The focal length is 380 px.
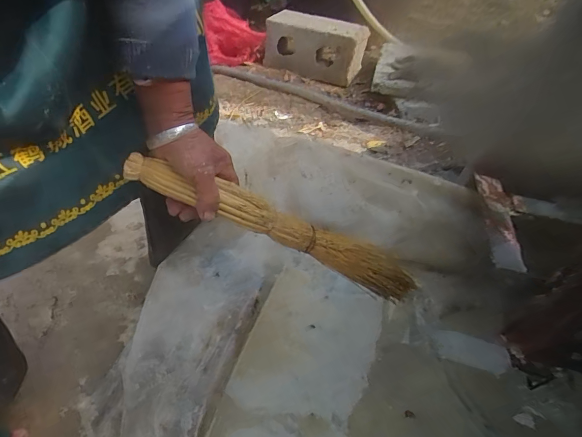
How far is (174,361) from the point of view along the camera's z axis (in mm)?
610

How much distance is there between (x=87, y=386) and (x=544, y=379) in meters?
0.69

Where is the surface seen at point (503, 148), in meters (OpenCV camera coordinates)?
(0.504, -0.167, 0.946)

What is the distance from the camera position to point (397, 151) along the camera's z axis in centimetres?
122.2

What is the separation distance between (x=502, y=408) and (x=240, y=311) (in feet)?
1.57

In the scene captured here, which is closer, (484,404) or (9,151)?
(9,151)

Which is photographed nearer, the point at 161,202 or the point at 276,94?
the point at 161,202

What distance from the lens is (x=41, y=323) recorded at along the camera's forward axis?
0.70m

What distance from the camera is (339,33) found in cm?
140.6

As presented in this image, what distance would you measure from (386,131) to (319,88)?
0.37 meters

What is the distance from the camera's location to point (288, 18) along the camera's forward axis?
148.1 centimetres

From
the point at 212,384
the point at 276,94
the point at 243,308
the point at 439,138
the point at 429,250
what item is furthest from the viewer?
the point at 276,94

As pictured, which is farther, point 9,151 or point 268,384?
point 268,384

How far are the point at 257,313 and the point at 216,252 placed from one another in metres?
0.16

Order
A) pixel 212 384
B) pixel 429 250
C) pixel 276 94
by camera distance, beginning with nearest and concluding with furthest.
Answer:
pixel 212 384 → pixel 429 250 → pixel 276 94

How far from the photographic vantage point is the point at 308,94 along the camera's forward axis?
1.46 meters

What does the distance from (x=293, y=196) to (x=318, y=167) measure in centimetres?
9.2

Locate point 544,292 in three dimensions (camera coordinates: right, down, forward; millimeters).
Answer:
(309, 90, 490)

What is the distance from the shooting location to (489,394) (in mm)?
691

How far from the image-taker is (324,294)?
81.6 cm

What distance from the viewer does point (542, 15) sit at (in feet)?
5.58

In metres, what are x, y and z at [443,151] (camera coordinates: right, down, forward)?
(0.472, -0.211, 1.223)

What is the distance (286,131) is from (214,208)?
944 mm
